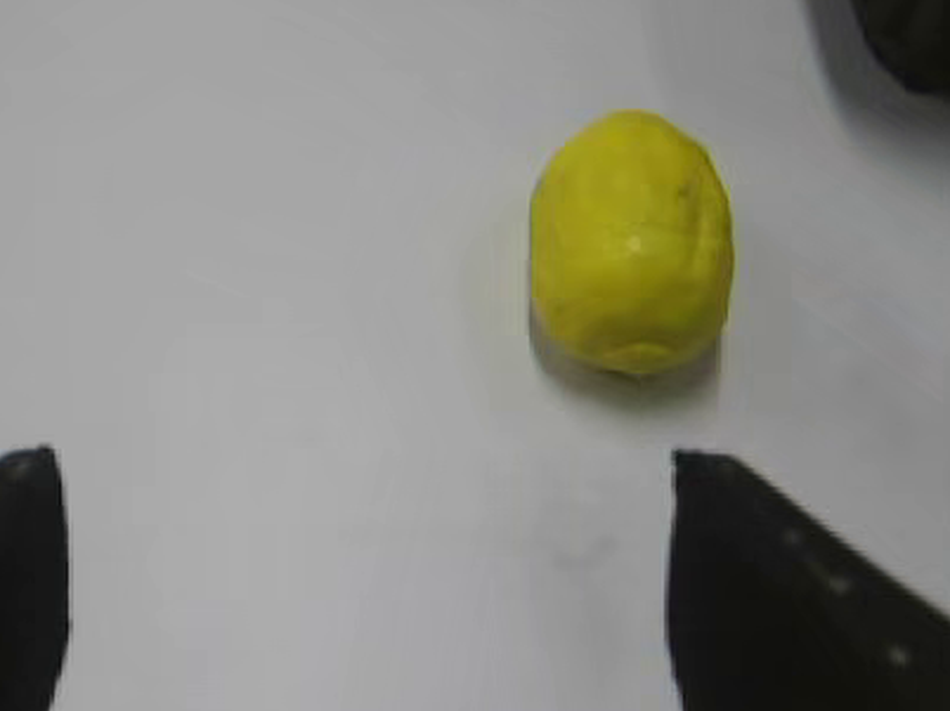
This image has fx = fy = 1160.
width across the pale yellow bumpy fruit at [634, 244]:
5.3 centimetres
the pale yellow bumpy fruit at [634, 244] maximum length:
7.6 centimetres
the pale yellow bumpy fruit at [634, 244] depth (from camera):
30.6 centimetres
